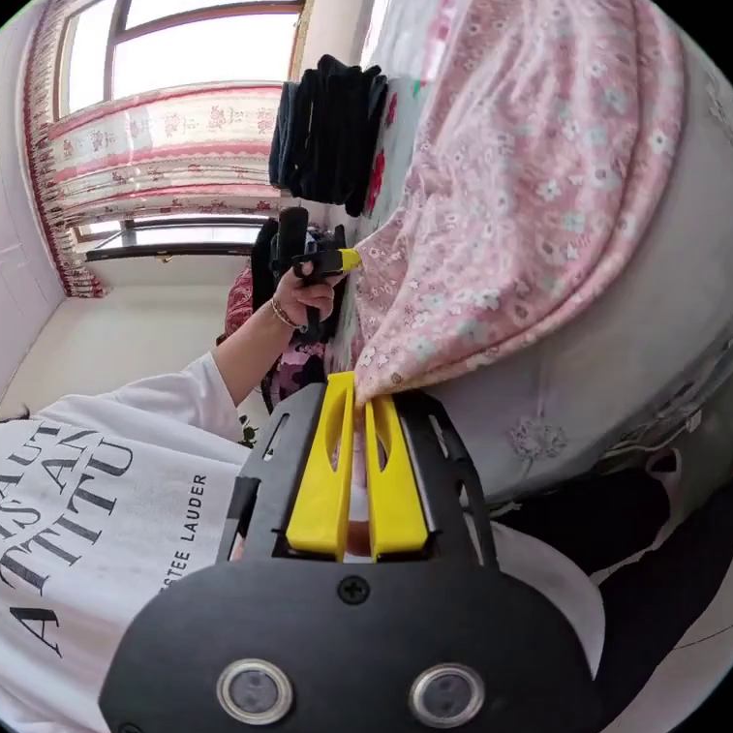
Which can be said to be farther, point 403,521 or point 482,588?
point 403,521

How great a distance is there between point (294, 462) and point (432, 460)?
0.136 ft

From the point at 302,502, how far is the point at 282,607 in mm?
30

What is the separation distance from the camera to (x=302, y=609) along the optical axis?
0.038 metres

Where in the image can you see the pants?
(517,167)

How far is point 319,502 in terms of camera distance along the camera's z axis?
0.215 feet

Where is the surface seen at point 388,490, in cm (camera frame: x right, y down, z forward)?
(0.7, 3.4, 7.0)

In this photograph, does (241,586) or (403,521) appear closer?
(241,586)

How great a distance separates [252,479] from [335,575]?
3.8cm

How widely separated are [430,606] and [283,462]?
0.055 meters

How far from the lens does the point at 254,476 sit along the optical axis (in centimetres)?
7.0

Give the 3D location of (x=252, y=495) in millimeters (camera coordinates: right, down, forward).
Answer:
(-31, 36, 66)

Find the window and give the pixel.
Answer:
[188, 32]

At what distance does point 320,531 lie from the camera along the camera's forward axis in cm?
5.9

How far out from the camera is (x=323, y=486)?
0.228 ft

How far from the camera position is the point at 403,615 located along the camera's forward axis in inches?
1.50

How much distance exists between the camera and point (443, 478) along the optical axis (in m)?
0.072

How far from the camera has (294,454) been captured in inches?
3.06
